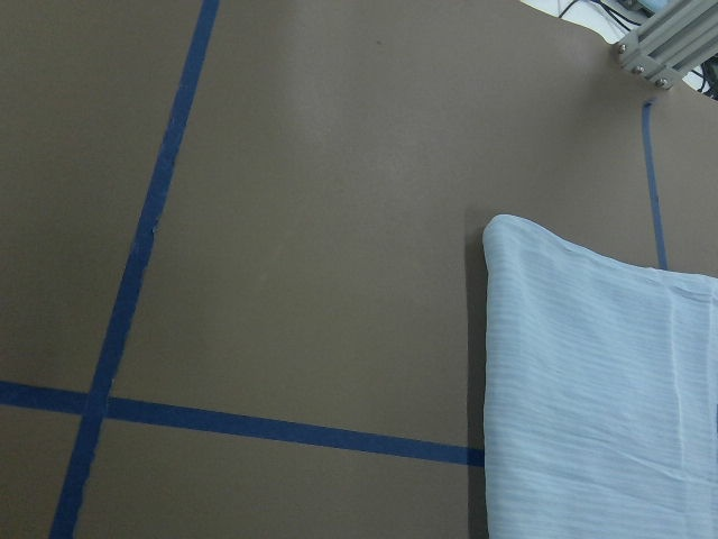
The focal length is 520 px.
Question: How far does the surface at (143, 345) lie from the point of view of this shot, in metres? Digits only.
Answer: 0.259

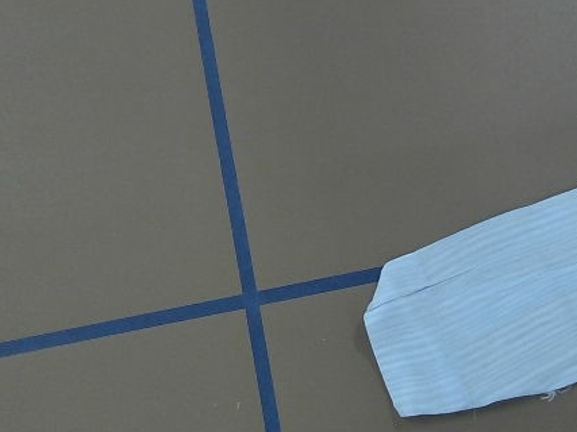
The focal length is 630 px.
Question: How far does the surface at (523, 124) lie from the point of view of this shot, in metres? Digits only.
Answer: 0.444

